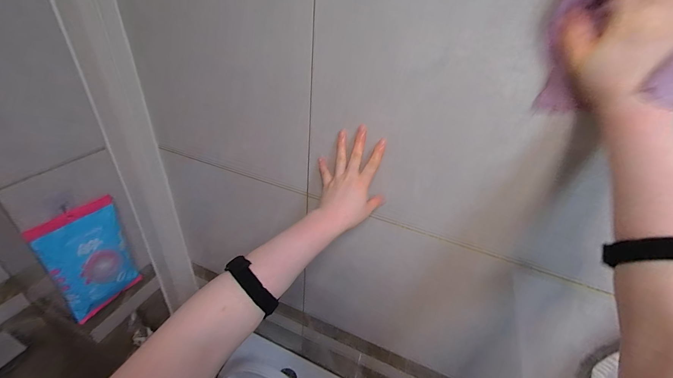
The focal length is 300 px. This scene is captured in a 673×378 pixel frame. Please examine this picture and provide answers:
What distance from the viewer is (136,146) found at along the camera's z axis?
706 mm

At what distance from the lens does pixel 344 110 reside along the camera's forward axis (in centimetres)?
48.8

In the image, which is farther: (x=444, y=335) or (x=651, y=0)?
(x=444, y=335)

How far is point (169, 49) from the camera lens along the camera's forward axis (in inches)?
25.46

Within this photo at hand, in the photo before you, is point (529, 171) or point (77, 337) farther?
point (77, 337)

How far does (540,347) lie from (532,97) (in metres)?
0.699

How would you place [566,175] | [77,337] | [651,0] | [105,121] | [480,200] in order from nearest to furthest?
[651,0], [566,175], [480,200], [105,121], [77,337]

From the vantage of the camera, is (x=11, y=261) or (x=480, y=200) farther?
(x=11, y=261)

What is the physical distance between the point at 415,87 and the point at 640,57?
233 millimetres

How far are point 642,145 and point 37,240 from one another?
99.5 cm

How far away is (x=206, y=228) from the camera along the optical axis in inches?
37.58

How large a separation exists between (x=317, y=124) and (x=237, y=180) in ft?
1.719

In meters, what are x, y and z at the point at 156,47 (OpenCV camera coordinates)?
(-0.385, -0.305, 0.637)

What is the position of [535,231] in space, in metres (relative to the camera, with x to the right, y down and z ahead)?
(0.313, 0.067, 0.468)

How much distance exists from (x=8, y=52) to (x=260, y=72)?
1.594 feet

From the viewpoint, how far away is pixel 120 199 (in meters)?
0.779

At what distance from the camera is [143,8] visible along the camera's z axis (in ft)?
1.947

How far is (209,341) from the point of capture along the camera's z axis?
31.7cm

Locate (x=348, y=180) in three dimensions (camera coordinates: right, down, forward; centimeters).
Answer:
(1.9, -1.4, 47.4)

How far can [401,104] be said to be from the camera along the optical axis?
0.454 meters

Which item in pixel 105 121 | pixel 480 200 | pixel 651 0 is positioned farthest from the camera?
pixel 105 121

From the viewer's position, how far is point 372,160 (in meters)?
0.482

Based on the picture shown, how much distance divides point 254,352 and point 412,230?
67.2 centimetres
